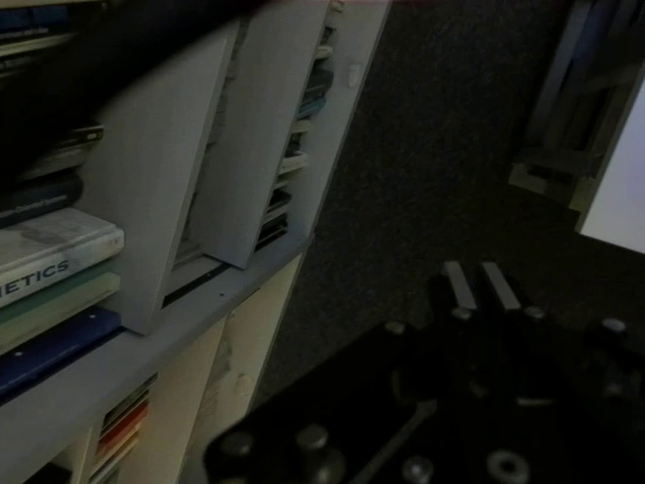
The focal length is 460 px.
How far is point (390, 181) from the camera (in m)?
1.372
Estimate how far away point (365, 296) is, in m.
1.464
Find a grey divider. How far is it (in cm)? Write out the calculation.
Position in the image: (140, 169)
Endpoints: (92, 152), (195, 180)
Span in the image = √((195 − 92)² + (180 − 152)²) = 107 px
True span ≈ 13.5 cm
Distance = focal length × true span / span in the image = 460 × 13.5 / 107 = 58.0 cm
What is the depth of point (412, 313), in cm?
145.7
